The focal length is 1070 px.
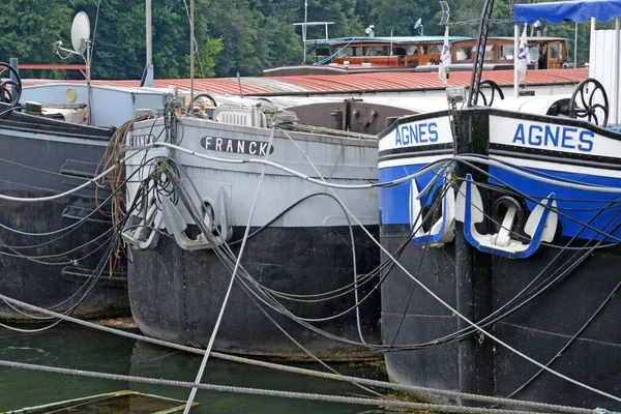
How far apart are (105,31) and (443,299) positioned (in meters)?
43.0

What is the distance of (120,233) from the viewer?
1273cm

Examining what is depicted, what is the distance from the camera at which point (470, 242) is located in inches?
337

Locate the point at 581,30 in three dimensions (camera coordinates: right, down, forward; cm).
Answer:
(1459, -951, 5781)

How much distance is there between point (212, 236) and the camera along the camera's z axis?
11227mm

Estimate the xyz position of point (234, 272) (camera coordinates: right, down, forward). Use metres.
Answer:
(-0.75, 0.64, 10.51)

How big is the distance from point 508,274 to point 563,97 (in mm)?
2897

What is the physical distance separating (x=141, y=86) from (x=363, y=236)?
741 centimetres

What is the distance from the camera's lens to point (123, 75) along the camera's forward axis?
49469 millimetres

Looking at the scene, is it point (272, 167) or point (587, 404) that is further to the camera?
point (272, 167)

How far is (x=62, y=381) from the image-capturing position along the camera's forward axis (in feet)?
36.8

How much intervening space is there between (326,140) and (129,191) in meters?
2.75

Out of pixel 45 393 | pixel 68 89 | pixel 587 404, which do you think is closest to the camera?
pixel 587 404

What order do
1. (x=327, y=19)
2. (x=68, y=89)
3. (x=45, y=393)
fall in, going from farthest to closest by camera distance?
(x=327, y=19) → (x=68, y=89) → (x=45, y=393)

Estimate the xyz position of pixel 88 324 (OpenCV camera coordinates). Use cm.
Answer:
(-162, 86, 784)

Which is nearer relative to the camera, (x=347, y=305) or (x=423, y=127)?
(x=423, y=127)

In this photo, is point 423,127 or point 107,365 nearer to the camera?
point 423,127

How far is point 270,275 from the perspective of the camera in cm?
1150

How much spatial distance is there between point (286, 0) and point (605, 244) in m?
58.1

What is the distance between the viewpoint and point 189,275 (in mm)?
11914

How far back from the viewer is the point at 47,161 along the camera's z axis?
1363 centimetres

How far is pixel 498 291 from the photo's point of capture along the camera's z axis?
861 cm

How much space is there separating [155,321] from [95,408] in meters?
2.65
